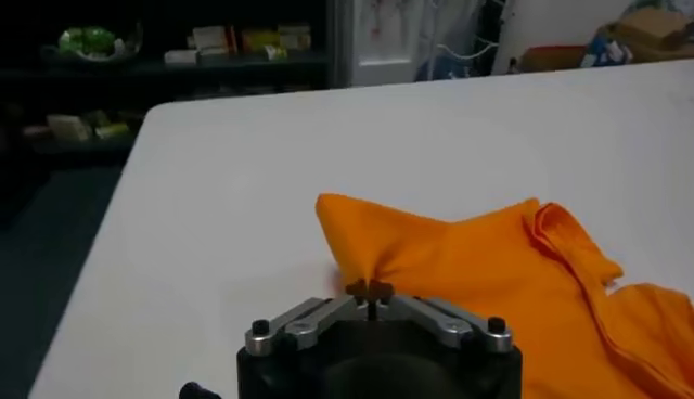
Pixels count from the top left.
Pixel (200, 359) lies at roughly 25.9 centimeters from the camera.
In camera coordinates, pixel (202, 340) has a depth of 26.9 centimeters.
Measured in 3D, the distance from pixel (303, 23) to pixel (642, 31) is 172.3 centimeters.
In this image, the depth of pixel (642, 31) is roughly 181.5 centimeters.
